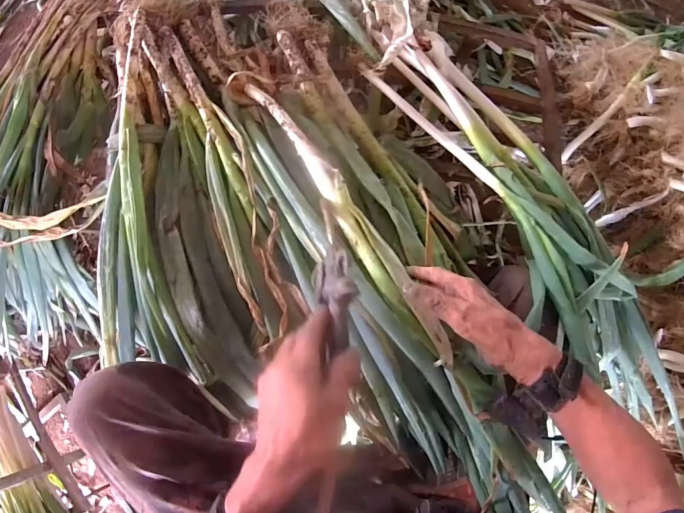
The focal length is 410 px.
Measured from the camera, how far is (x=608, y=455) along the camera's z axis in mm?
287

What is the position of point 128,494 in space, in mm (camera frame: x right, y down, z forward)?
(-244, 274, 362)

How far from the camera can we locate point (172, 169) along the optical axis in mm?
589

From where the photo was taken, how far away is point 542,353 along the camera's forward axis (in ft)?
1.118

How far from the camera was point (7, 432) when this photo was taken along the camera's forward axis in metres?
0.621

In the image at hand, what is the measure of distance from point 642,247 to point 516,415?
74.0 cm

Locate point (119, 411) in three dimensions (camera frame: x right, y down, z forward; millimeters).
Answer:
(-243, 169, 373)

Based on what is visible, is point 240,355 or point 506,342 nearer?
point 506,342

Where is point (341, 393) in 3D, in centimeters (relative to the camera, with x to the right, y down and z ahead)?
(0.0, 10.9, 31.2)

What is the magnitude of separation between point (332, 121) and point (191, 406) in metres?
0.477

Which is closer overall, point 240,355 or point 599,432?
point 599,432

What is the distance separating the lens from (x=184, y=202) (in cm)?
57.9

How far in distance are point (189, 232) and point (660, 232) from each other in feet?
3.367

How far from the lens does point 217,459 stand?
1.384 ft

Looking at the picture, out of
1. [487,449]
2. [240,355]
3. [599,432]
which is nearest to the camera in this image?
[599,432]

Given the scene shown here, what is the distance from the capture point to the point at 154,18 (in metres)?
0.618

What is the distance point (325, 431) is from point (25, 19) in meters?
1.983

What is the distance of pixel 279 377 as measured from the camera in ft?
1.049

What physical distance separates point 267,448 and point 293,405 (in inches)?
1.88

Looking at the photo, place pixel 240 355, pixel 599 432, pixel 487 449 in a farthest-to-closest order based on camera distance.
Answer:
pixel 240 355, pixel 487 449, pixel 599 432

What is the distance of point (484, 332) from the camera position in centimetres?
35.7

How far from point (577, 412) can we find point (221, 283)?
476 mm
